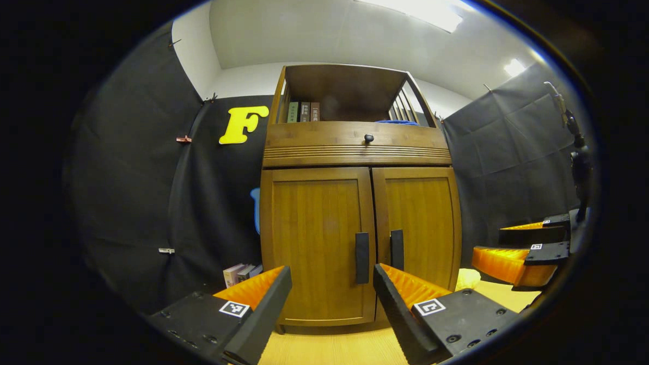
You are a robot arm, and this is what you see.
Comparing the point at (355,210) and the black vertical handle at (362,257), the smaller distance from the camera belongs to the black vertical handle at (362,257).
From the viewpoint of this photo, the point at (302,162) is 431 millimetres away.
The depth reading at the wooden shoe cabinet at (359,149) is 446 millimetres.
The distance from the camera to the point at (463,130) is 995 millimetres.
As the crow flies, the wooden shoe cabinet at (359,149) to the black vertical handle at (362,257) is 304 millimetres.
